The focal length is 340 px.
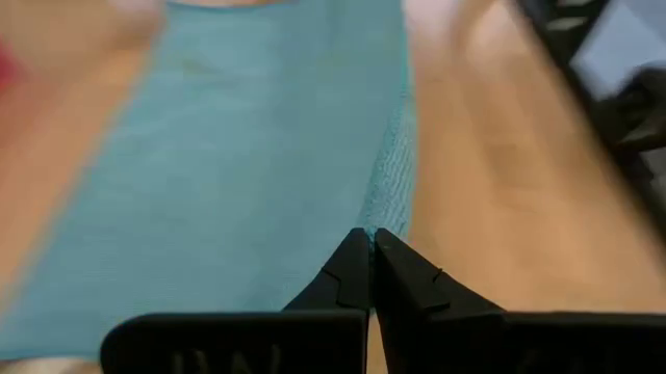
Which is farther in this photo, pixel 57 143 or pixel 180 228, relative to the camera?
pixel 57 143

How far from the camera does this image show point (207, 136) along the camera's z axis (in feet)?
0.905

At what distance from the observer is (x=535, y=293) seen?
201 millimetres

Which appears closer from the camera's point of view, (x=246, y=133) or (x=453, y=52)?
(x=246, y=133)

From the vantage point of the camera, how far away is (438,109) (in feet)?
1.003

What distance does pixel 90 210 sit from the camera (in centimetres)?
23.2

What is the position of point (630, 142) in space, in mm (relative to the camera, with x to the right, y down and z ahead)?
(218, -35, 247)

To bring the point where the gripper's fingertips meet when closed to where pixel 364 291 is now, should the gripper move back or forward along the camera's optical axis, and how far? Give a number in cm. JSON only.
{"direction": "back", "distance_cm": 4.2}

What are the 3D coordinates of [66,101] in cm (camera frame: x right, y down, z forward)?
(-24.5, -8.1, 30.2)

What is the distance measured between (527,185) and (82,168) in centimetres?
33.8

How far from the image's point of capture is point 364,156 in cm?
26.1

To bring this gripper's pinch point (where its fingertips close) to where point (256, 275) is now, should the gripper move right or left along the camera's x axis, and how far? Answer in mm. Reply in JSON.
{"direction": "left", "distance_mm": 58}

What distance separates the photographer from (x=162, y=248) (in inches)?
8.45

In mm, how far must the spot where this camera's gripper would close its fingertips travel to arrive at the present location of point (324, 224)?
116

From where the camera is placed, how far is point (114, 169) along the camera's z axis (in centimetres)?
25.4

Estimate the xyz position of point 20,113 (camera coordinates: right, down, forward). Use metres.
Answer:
(-0.276, -0.067, 0.291)

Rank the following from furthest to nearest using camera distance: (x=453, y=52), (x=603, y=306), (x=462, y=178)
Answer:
1. (x=453, y=52)
2. (x=462, y=178)
3. (x=603, y=306)

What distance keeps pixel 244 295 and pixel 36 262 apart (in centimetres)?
13.4

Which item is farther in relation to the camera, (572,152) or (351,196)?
(572,152)

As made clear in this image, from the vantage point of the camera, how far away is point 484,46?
1.230 ft

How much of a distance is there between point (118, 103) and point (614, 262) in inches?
15.98

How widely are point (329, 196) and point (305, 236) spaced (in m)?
0.035

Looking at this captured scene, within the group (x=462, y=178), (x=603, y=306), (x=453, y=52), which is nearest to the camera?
(x=603, y=306)

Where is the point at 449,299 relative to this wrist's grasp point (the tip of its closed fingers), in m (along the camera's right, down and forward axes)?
(0.011, 0.001, -0.047)

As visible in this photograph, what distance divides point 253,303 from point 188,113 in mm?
184

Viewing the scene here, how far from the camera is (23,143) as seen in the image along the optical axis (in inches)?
10.62

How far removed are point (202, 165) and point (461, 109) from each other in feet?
0.751
